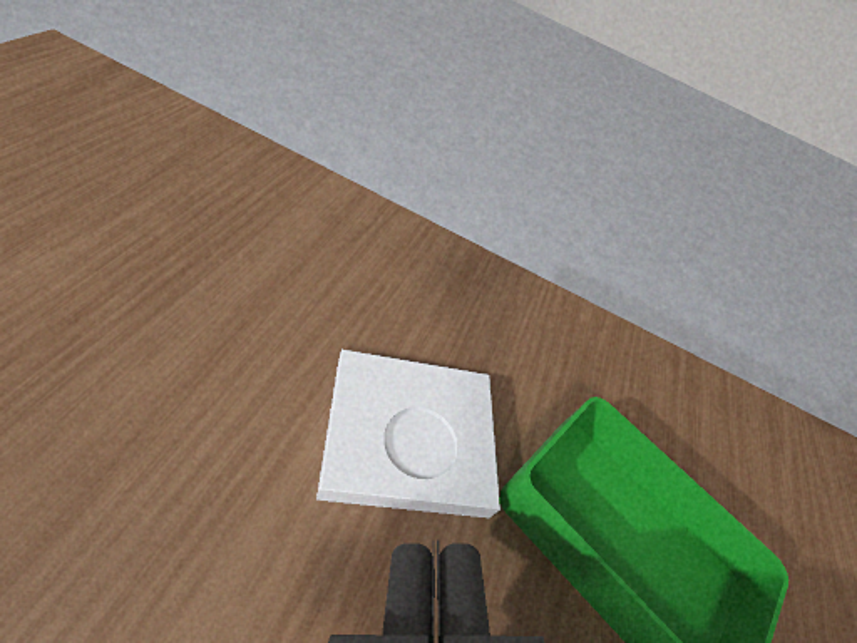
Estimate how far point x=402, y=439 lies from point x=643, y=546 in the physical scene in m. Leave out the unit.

0.118

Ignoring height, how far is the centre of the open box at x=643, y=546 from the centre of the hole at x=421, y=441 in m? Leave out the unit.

0.100

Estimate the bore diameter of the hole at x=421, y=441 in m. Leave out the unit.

0.032

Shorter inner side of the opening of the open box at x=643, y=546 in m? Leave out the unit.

0.062

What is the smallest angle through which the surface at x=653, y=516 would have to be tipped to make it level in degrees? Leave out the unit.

0

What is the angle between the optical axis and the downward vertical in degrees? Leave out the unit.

42

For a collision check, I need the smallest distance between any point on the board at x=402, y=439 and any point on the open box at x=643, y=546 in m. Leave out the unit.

0.006

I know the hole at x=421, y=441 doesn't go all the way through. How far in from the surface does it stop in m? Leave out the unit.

0.003

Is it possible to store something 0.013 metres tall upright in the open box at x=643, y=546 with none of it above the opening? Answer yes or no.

Yes.

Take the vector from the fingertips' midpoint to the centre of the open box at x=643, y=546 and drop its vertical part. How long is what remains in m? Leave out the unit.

0.099

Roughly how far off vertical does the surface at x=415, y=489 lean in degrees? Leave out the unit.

88

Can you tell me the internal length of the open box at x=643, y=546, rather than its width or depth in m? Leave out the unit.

0.100

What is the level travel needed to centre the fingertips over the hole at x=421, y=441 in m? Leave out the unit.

0.049

